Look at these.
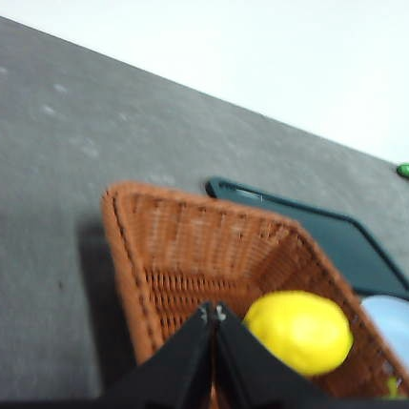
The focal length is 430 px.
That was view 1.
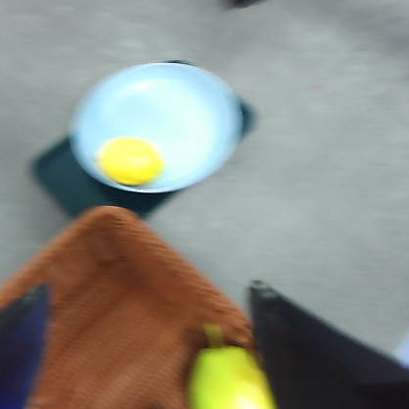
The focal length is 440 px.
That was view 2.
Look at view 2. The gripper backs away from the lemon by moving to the right.
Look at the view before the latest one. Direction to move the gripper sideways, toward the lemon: right.
